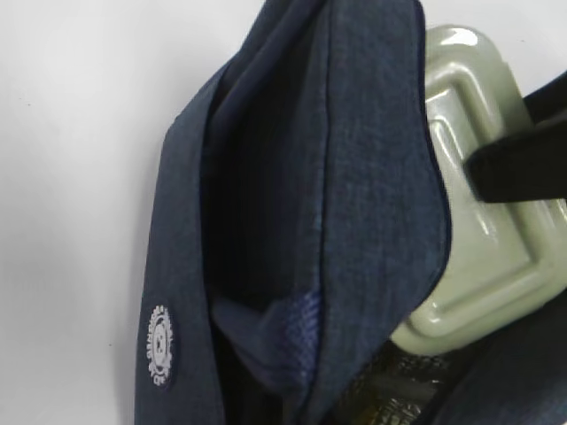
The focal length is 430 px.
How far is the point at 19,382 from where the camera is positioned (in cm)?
27.9

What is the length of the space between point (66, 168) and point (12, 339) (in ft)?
0.399

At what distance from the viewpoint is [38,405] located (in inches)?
10.92

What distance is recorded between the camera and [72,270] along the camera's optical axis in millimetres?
306

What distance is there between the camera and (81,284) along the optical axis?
30.5 centimetres

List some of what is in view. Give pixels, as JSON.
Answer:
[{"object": "lunch box", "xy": [483, 239]}]

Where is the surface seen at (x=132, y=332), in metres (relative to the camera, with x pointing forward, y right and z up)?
(0.301, -0.104, -0.092)

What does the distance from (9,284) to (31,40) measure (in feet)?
0.631

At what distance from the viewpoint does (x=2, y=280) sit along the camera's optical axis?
11.60 inches

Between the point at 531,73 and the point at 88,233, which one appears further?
the point at 531,73

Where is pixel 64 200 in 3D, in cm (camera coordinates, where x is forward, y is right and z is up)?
(31.9, -16.0, -0.2)

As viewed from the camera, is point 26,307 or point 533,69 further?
point 533,69

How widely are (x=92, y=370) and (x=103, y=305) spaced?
0.042 metres

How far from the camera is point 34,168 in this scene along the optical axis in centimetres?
32.1

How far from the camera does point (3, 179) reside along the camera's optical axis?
0.315 metres

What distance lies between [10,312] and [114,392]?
0.285 ft

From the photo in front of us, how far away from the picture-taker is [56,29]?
1.173ft

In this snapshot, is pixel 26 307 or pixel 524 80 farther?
pixel 524 80
